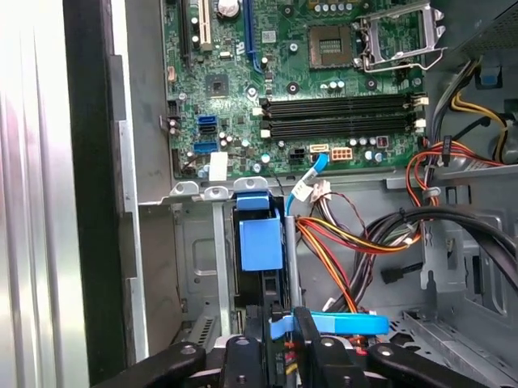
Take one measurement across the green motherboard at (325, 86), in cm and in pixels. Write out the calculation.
Real size ≈ 24.4 cm
Edge pixels: (167, 89), (423, 85)
Size in pixels = √((423 - 167)² + (89 - 85)²) = 256 px
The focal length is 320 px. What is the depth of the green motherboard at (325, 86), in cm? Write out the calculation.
Distance from the camera = focal length · real size / size in pixels = 320 · 24.4 / 256 = 30.5 cm
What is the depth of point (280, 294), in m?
0.170
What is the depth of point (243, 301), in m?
0.169
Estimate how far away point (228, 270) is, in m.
0.171
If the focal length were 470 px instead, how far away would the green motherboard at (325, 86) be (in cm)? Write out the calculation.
Distance from the camera = focal length · real size / size in pixels = 470 · 24.4 / 256 = 44.8 cm
